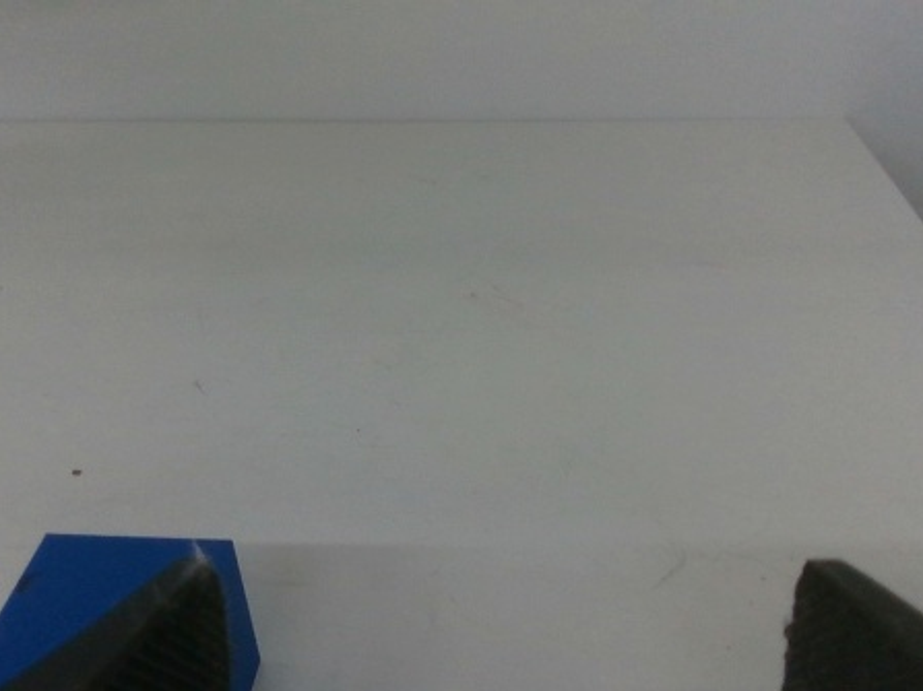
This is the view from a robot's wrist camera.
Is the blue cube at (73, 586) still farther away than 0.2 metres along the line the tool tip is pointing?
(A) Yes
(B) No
B
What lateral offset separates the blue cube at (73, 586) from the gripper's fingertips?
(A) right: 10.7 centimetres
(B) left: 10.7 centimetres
B
